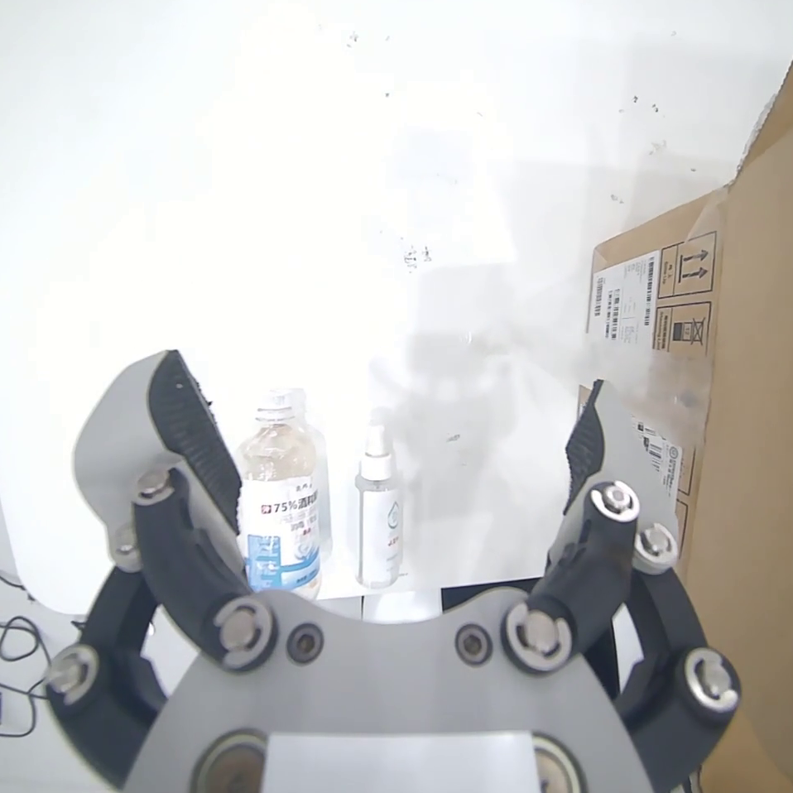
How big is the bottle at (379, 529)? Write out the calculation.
Real size ~ 14.1 cm
Endpoints: (379, 424), (379, 588)
Size in pixels = 588 - 424 = 164 px
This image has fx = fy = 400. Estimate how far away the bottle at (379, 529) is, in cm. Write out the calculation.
Distance from the camera = focal length * real size / size in pixels = 400 * 14.1 / 164 = 34.4 cm
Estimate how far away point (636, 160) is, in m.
0.348
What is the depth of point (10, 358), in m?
0.338
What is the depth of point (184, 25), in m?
0.321
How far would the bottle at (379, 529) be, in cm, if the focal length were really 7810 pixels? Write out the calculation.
Distance from the camera = focal length * real size / size in pixels = 7810 * 14.1 / 164 = 671.5 cm
